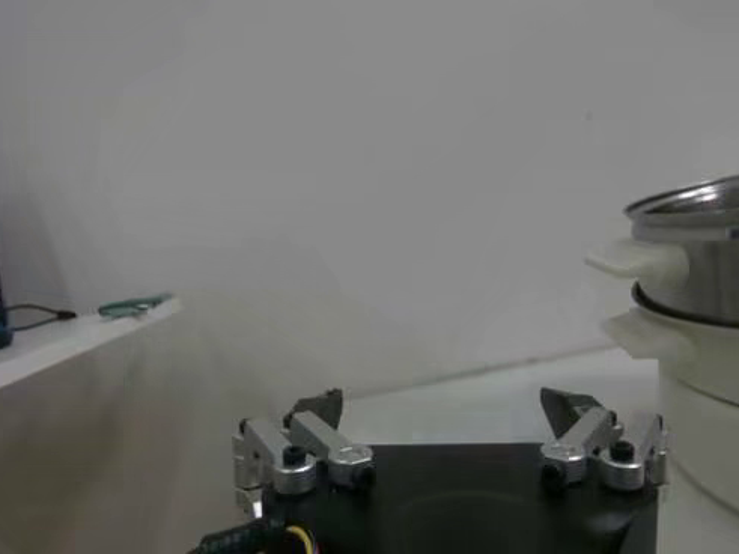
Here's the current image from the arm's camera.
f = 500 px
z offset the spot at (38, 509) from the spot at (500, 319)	136 mm
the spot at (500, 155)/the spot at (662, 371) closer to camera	the spot at (662, 371)
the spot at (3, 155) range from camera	750 mm
